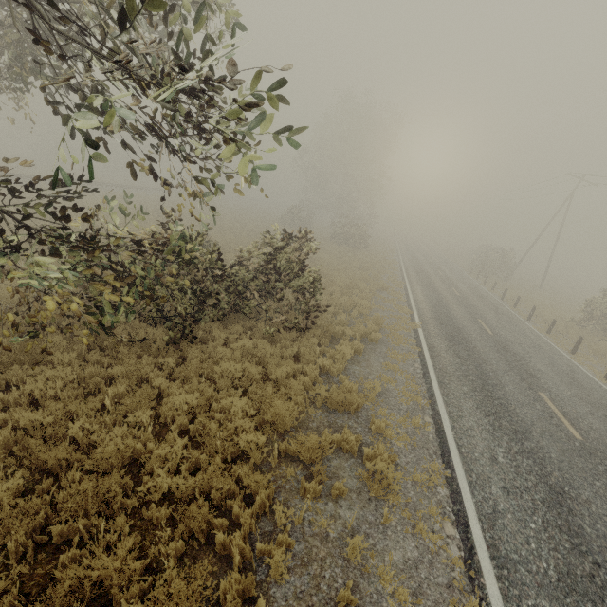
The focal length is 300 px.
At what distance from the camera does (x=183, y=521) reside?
427cm

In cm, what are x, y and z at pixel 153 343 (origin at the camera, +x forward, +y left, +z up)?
(800, 396, -106)

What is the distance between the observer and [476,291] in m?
24.7

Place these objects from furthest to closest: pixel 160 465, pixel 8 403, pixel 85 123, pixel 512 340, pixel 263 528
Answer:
pixel 512 340 > pixel 8 403 > pixel 160 465 > pixel 263 528 > pixel 85 123

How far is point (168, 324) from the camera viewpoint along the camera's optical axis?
830cm

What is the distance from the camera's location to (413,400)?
8672 mm

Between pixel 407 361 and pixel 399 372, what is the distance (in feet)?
3.27

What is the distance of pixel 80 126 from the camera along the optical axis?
2223 millimetres

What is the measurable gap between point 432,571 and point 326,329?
23.8 feet

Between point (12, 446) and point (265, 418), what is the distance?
430 centimetres

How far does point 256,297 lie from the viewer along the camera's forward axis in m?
10.2

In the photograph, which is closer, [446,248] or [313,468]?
[313,468]

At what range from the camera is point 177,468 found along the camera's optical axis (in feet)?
18.0

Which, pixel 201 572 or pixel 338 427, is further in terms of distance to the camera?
pixel 338 427

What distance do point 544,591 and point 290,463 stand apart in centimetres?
419

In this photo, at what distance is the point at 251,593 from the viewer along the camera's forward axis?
152 inches

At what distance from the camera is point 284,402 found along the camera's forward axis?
698cm

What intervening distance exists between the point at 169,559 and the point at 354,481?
3.23 meters

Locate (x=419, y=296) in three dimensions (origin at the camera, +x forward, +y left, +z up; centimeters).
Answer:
(1941, -743, 45)

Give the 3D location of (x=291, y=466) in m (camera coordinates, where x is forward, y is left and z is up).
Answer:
(5.82, 0.23, -3.12)

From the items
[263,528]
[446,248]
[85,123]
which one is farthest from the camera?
[446,248]

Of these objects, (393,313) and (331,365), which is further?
(393,313)
